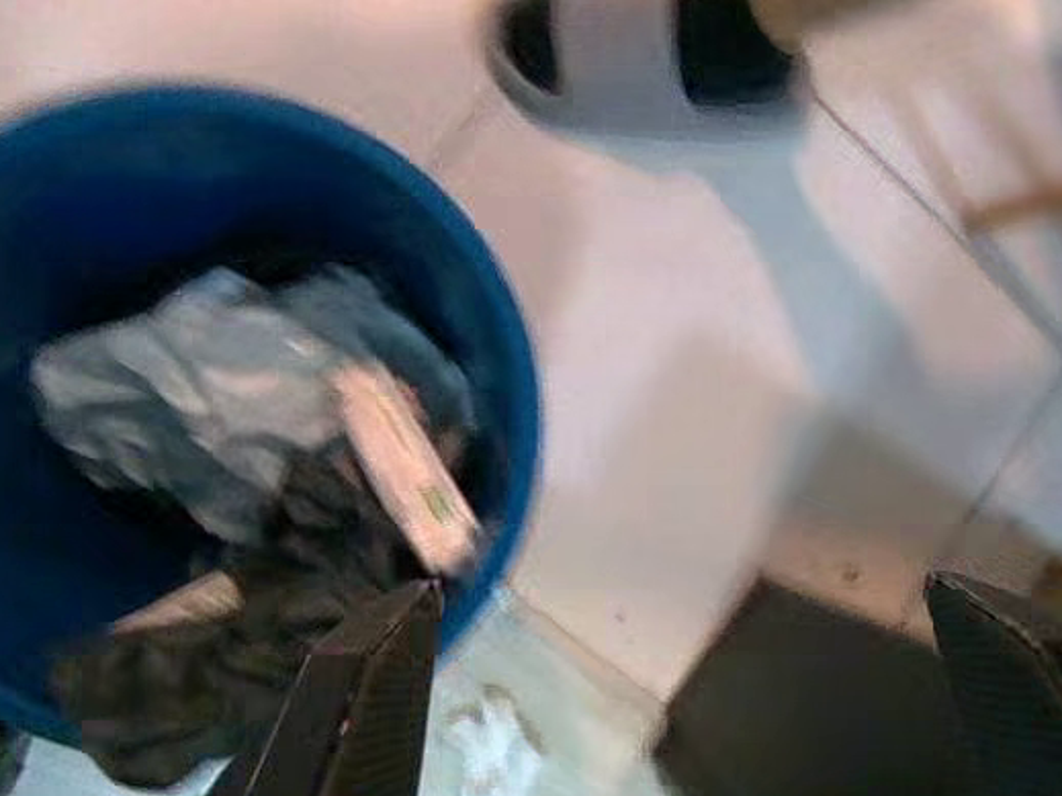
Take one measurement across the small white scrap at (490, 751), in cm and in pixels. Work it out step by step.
Physical size ≈ 6.0 cm
Endpoints: (463, 757), (539, 742)
Size in pixels = √((539 − 463)² + (757 − 742)²) = 77 px
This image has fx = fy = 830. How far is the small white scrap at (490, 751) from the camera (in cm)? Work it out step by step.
Depth = focal length × physical size / size in pixels = 830 × 6.0 / 77 = 64.7 cm
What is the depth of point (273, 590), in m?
0.42
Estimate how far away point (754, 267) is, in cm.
70.7
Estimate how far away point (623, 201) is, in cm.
67.3
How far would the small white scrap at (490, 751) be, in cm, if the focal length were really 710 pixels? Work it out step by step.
Depth = focal length × physical size / size in pixels = 710 × 6.0 / 77 = 55.3 cm
